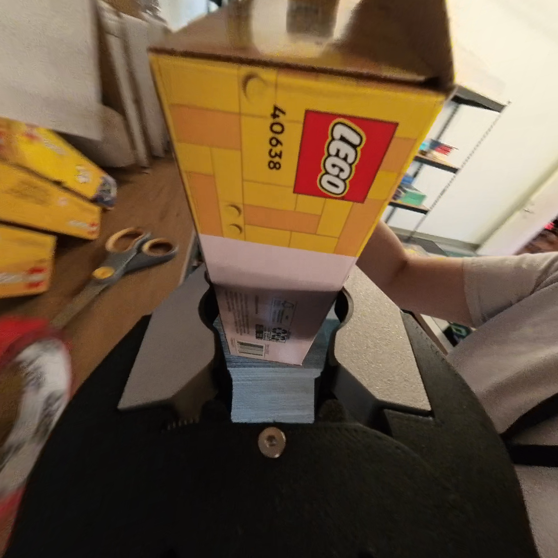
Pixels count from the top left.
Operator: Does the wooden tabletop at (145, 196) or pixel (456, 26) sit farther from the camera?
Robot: My answer is pixel (456, 26).
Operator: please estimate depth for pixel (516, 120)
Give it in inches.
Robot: Maybe 103.1 inches.
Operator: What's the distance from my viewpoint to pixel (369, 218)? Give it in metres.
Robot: I'd estimate 0.068 metres.
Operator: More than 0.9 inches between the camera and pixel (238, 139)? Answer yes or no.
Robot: yes
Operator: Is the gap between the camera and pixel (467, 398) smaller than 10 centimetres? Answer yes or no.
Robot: yes
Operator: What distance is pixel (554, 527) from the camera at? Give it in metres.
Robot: 0.177 metres from the camera.
